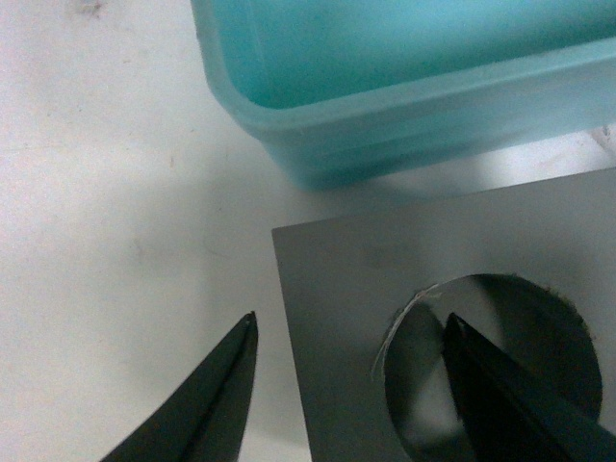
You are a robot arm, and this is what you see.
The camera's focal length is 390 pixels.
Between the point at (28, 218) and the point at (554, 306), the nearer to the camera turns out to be the point at (554, 306).
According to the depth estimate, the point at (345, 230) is 0.094 metres from the camera.
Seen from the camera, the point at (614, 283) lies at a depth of 0.091 metres.
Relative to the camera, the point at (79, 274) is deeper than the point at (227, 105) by 0.097 metres.
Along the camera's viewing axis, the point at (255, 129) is 0.075 metres out.
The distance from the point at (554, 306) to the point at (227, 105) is 0.090 metres.
